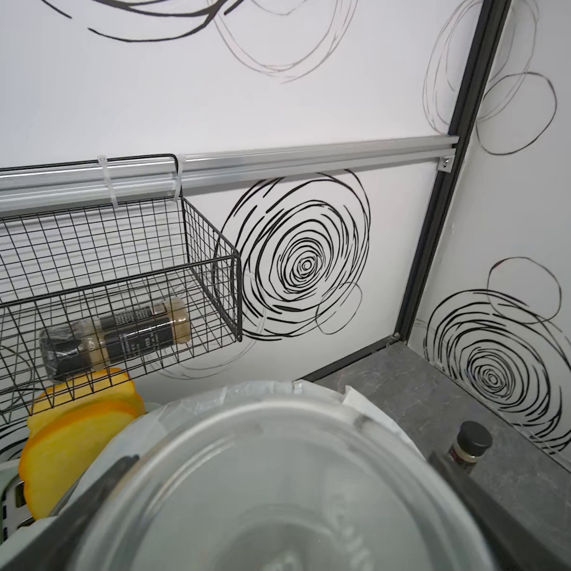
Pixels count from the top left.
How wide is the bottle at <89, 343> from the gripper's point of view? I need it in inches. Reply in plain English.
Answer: The real width of the bottle at <89, 343> is roughly 1.5 inches.
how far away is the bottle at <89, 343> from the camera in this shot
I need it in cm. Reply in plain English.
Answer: The bottle at <89, 343> appears at a camera distance of 24.1 centimetres.
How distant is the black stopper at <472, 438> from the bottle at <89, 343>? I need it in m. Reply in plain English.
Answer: The distance from the bottle at <89, 343> to the black stopper at <472, 438> is 0.491 metres.
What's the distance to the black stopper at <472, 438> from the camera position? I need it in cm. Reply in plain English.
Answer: Relative to the camera, the black stopper at <472, 438> sits at a depth of 44.8 centimetres.
